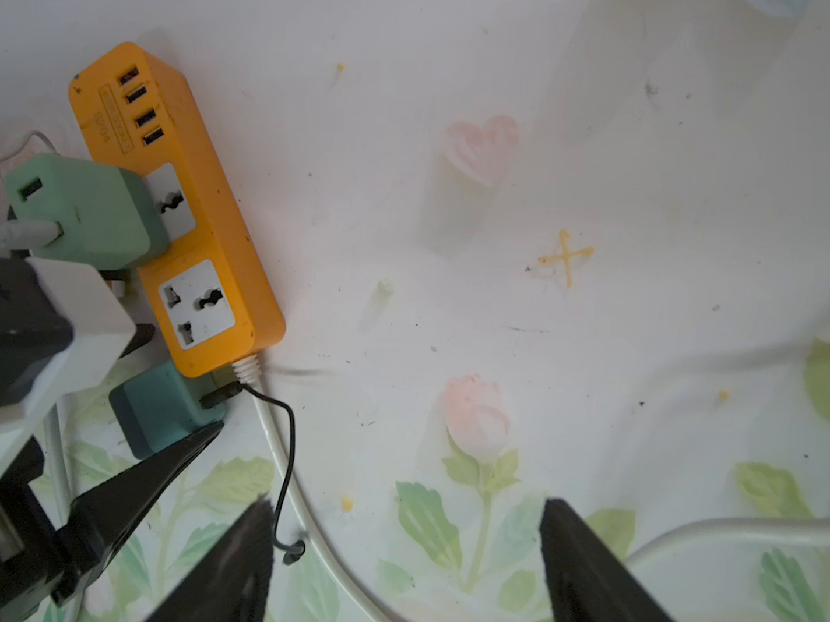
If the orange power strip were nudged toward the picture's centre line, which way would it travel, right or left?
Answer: Right.
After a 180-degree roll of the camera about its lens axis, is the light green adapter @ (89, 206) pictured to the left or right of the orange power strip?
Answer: Right.
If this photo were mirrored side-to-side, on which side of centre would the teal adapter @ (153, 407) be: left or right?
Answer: Right.
